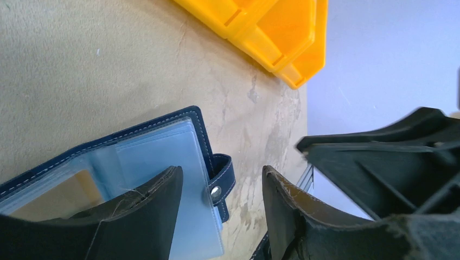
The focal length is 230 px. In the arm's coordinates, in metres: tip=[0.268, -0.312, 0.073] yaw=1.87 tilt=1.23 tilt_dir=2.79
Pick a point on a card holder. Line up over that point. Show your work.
Card holder: pixel (122, 159)
Spot straight below the gripper: (199, 169)
Offset right in the image: about -0.034 m
Offset up in the image: about 0.007 m
Image right, in the arm's axes = (cos(yaw), sin(yaw)) = (cos(1.87), sin(1.87)) = (-0.295, 0.956)
Image up, in the arm's axes = (-sin(yaw), cos(yaw)) = (-0.956, -0.295)
Move = offset right * image right + offset up * image up = -0.034 * (-0.295, 0.956) + 0.007 * (-0.956, -0.295) = (0.003, -0.035) m
Goal = tip + move = (0.268, -0.312) + (0.003, -0.035) = (0.271, -0.347) m
Distance to move = sqrt(0.003^2 + (-0.035)^2) = 0.035 m
Lined up before moving (within 0.02 m)? 0.035 >= 0.02, so no
